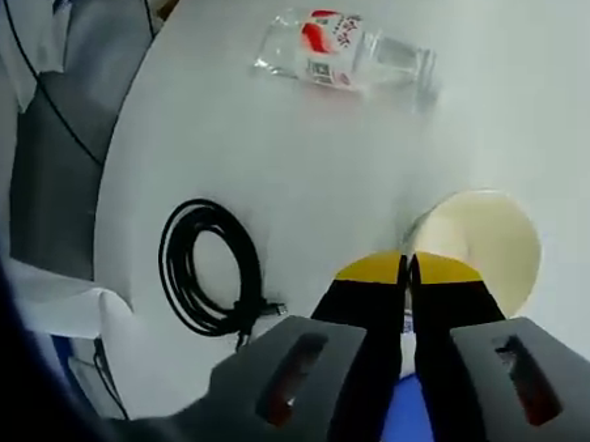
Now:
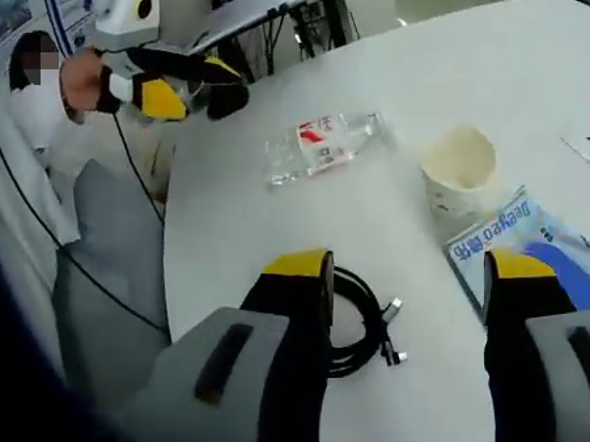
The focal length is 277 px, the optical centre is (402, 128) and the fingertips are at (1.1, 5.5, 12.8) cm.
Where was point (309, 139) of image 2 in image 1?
[310, 40]
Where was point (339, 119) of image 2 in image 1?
[366, 39]
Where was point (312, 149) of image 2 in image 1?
[307, 56]
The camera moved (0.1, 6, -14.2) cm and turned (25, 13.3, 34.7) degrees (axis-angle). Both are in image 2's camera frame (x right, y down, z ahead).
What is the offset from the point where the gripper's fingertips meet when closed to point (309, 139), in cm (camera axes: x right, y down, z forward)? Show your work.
Match in image 1: (310, 40)
Lens distortion: small
Corrected for the turn = (310, 40) rotated by (-25, -13.3, -34.7) degrees = (232, 252)
Disparity in y = 252 - 139 = 113 px
Pixels from centre = 252 - 128 = 124 px
Depth = (focal length × move down - pixels from centre × move ahead) / disparity = (277 × 6 - 124 × (-14.2)) / 113 = (1662 - (-1760.8)) / 113 = 3422.8 / 113 = 30.3 cm
Right of the camera ≈ -10.6 cm
Down from the camera ≈ 1.2 cm
From the fingertips = (right, down, depth) - fingertips = (-10.6, 1.2, 30.3) - (1.1, 5.5, 12.8) = (-11.7, -4.3, 17.5) cm
Between the fingers? no
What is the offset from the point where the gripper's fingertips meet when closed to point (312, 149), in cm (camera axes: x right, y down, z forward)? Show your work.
Match in image 1: (307, 56)
Lens distortion: small
Corrected for the turn = (307, 56) rotated by (-25, -13.3, -34.7) degrees = (236, 271)
Disparity in y = 271 - 149 = 122 px
Pixels from centre = 271 - 128 = 143 px
Depth = (focal length × move down - pixels from centre × move ahead) / disparity = (277 × 6 - 143 × (-14.2)) / 122 = (1662 - (-2030.6)) / 122 = 3692.6 / 122 = 30.3 cm
Right of the camera ≈ -10.3 cm
Down from the camera ≈ 2.4 cm
From the fingertips = (right, down, depth) - fingertips = (-10.3, 2.4, 30.3) - (1.1, 5.5, 12.8) = (-11.4, -3.1, 17.5) cm
Between the fingers? no
